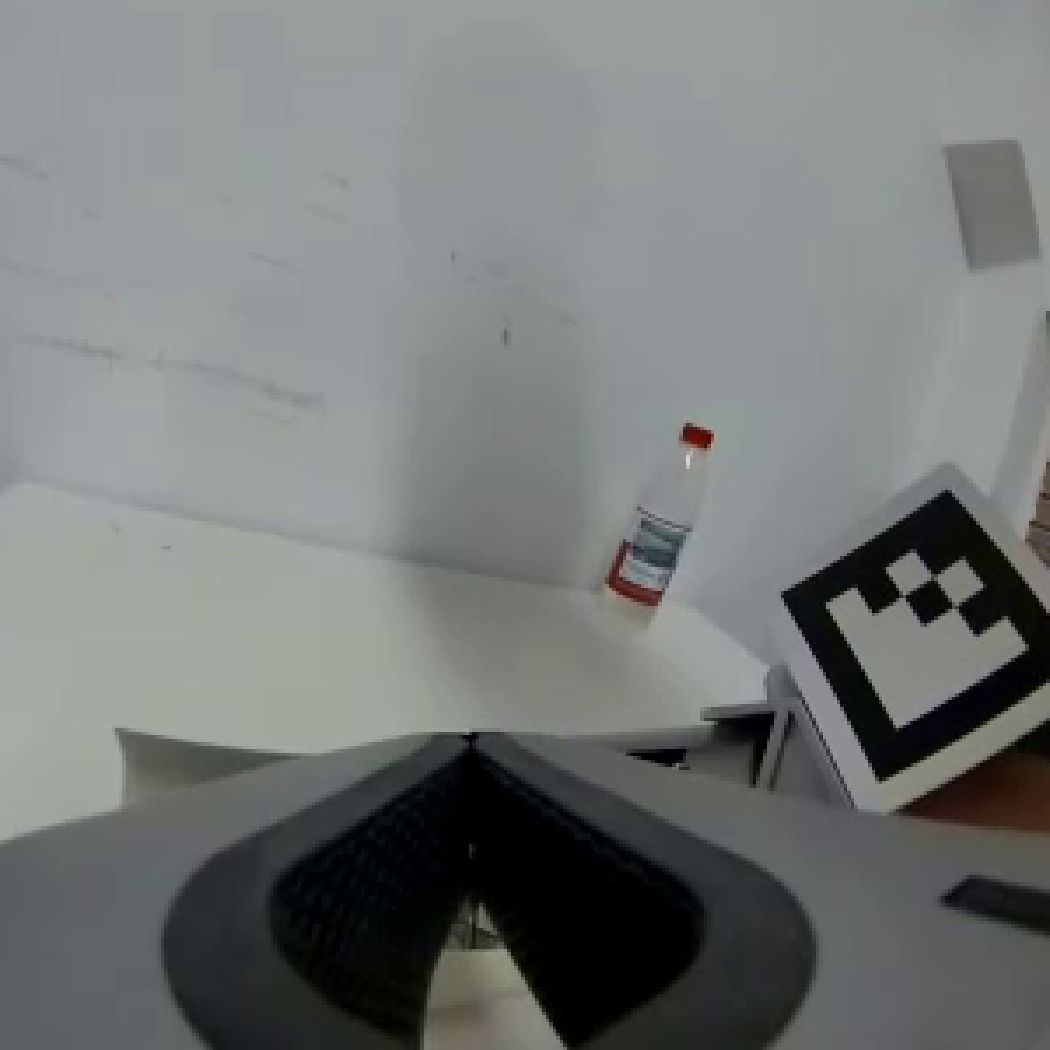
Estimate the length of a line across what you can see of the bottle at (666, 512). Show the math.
Real size ≈ 19.8 cm
Edge pixels: (630, 599), (702, 428)
Size in the image = √((702 − 630)² + (599 − 428)²) = 186 px
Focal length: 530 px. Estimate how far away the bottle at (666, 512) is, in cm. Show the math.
Depth = focal length × real size ÷ size in the image = 530 × 19.8 ÷ 186 = 56.4 cm
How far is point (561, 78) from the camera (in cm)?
49.9
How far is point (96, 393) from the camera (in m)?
0.45
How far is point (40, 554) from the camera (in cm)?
34.0
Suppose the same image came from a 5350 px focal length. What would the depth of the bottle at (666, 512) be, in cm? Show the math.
Depth = focal length × real size ÷ size in the image = 5350 × 19.8 ÷ 186 = 569.5 cm
